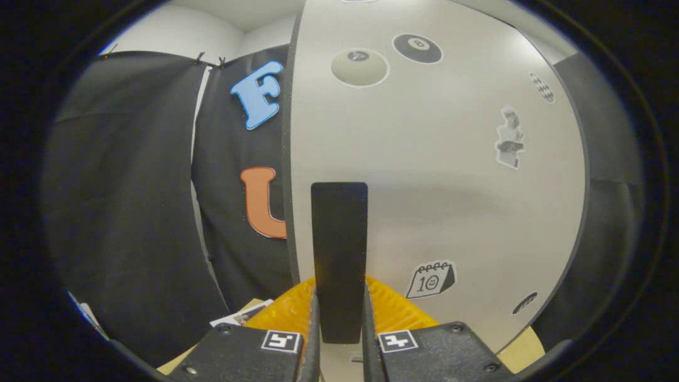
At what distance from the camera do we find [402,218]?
15.0 cm

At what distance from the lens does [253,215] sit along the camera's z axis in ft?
2.52

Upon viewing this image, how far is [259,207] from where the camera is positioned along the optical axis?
765 millimetres

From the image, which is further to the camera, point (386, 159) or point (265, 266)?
point (265, 266)

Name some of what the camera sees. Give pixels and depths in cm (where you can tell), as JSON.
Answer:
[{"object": "tall black handle", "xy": [339, 253], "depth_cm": 11.1}, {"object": "printed paper", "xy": [242, 314]}, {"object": "shoe cabinet door", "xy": [432, 177], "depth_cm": 14.7}]

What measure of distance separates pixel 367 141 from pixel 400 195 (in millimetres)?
52

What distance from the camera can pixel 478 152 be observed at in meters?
0.14

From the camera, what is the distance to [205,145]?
79.3cm

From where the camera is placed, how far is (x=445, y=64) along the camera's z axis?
0.14 metres

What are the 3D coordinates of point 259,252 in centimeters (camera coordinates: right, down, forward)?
(-33.1, 29.1, 76.0)

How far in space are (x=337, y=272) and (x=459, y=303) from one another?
16.8 cm

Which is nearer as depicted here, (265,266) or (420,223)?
(420,223)

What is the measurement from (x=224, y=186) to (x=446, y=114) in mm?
869

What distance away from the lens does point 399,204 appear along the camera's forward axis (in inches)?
5.89

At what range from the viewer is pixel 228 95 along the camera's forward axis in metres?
0.80

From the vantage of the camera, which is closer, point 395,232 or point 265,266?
point 395,232

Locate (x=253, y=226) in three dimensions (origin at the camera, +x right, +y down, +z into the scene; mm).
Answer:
(-355, 163, 767)

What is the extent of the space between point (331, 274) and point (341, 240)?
2.5 centimetres
